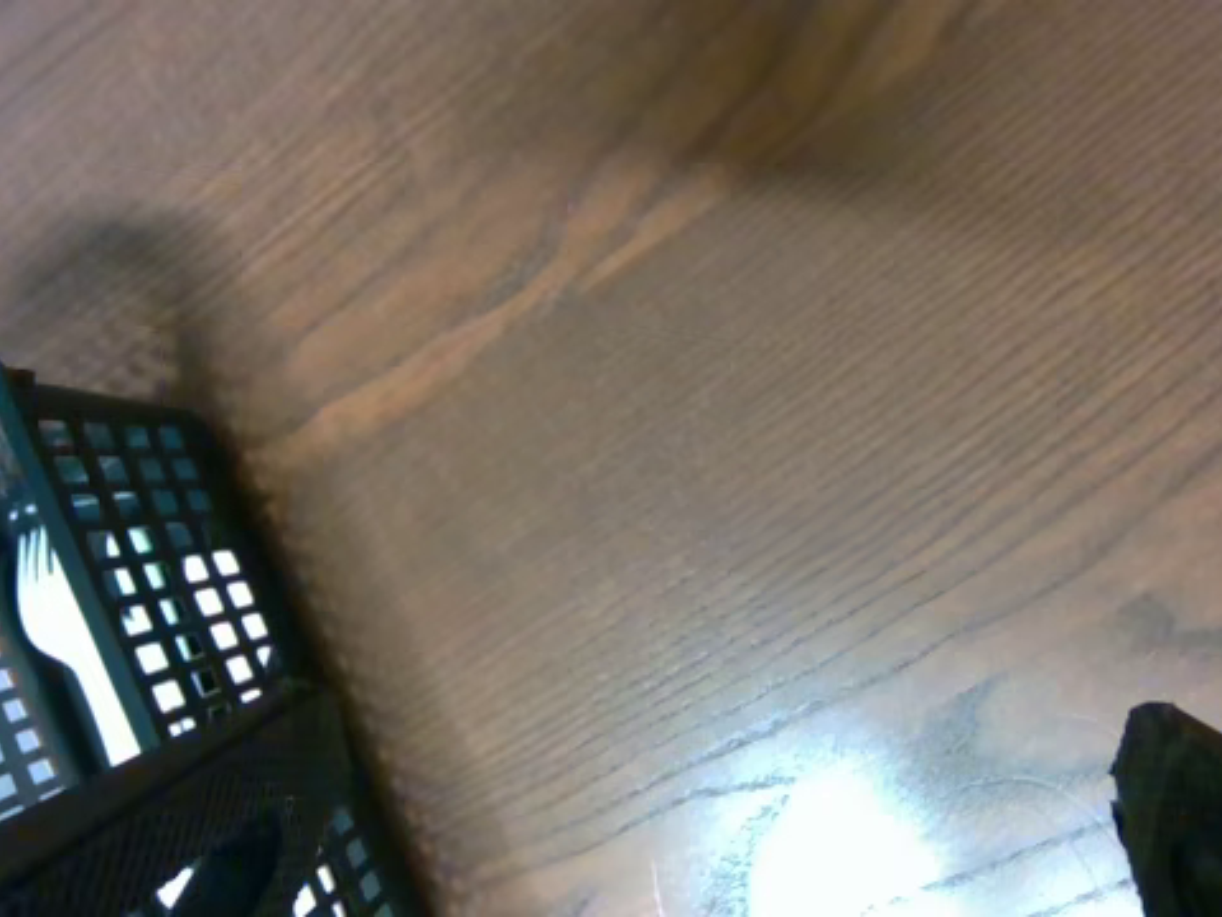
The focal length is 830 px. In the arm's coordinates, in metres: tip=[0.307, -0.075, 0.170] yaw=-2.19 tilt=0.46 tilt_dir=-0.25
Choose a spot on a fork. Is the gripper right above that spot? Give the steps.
Fork: pixel (49, 610)
Where the gripper would land: (819, 558)
Offset right in the picture ≈ -0.293 m
Offset up in the picture ≈ -0.028 m
Picture right, in the arm's axes = (cos(yaw), sin(yaw)) = (cos(-2.19), sin(-2.19)) = (-0.580, -0.814)
Picture up, in the arm's axes = (-sin(yaw), cos(yaw)) = (0.814, -0.580)
Move = offset right × picture right + offset up × picture up = -0.293 × (-0.580, -0.814) + (-0.028) × (0.814, -0.580) = (0.147, 0.255) m
New position = tip + move = (0.307, -0.075) + (0.147, 0.255) = (0.454, 0.180) m
Distance to move = √(0.147² + 0.255²) = 0.294 m
Lined up (within 0.02 m)? 0.294 ≥ 0.02, so no
